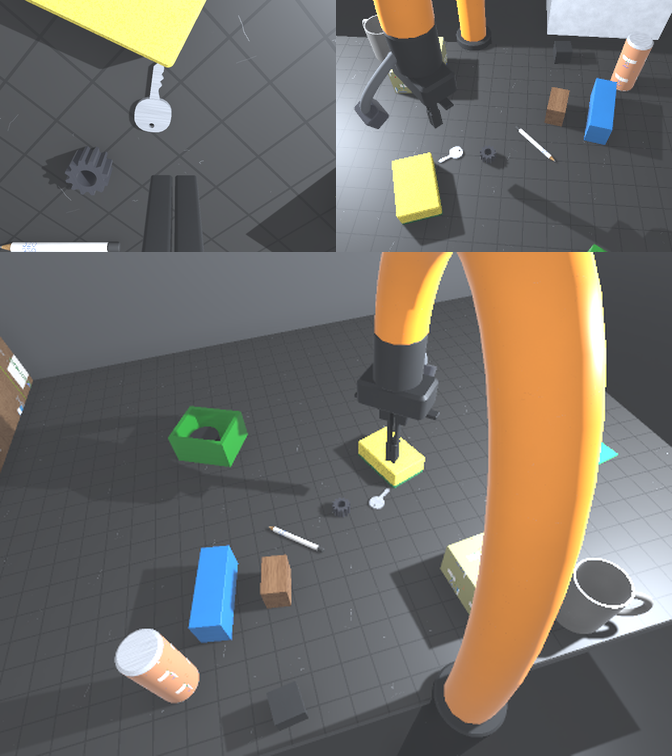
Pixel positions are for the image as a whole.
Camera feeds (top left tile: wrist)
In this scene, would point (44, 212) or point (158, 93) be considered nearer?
point (158, 93)

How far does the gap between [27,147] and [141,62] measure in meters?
0.114

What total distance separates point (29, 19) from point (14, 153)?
0.348 ft

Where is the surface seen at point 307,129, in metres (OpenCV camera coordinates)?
(0.102, 0.002, 0.228)

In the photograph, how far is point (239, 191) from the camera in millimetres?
257

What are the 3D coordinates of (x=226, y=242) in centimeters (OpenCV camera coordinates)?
(5.4, 10.6, 28.6)

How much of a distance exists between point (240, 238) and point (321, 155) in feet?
0.342

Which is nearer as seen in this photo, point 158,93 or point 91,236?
point 158,93

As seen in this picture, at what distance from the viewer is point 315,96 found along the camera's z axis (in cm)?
21.6

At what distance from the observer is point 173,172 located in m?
0.250

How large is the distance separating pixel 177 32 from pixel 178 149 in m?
0.103

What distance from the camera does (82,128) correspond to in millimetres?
232

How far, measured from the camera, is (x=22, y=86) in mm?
217

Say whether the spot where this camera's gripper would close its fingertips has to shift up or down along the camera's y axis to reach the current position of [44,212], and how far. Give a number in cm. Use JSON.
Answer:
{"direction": "down", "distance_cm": 4.9}

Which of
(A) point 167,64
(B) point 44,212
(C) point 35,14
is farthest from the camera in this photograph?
(B) point 44,212

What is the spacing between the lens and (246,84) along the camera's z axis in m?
0.213

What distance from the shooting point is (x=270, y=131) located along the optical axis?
0.755ft

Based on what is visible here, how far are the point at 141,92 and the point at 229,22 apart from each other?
0.073 meters

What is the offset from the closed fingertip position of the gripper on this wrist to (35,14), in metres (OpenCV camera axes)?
(-0.084, -0.095, 0.071)

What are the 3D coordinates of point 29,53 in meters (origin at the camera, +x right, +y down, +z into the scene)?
(-0.091, -0.048, 0.206)

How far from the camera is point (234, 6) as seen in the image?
0.189 meters

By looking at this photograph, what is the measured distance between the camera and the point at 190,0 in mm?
152

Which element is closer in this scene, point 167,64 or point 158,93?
point 167,64

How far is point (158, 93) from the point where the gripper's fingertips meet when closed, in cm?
10.3

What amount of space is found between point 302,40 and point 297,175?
4.25 inches

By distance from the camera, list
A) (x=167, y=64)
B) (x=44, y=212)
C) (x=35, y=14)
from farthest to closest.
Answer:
1. (x=44, y=212)
2. (x=35, y=14)
3. (x=167, y=64)
